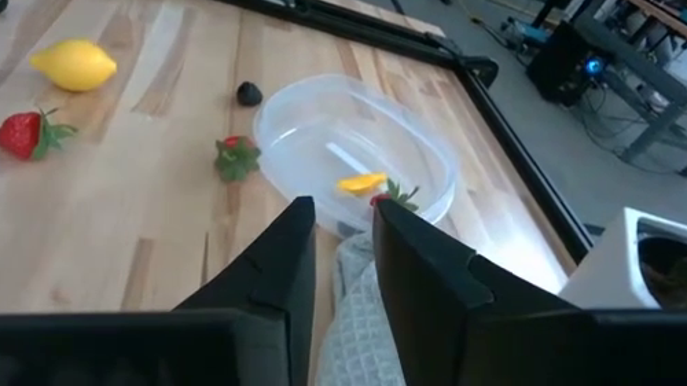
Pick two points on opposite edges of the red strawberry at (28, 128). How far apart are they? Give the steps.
Physical span ≈ 3.0 cm
Endpoints: (14, 114), (48, 148)
Span in pixels = √((48 − 14)² + (148 − 114)²) = 48 px
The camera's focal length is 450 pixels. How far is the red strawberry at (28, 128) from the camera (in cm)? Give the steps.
Distance from the camera = focal length × physical span ÷ span in pixels = 450 × 3.0 ÷ 48 = 28.1 cm
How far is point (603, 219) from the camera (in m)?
2.289
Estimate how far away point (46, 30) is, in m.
0.421
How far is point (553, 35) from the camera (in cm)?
344.2
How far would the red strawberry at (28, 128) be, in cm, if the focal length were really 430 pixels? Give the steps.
Distance from the camera = focal length × physical span ÷ span in pixels = 430 × 3.0 ÷ 48 = 26.9 cm
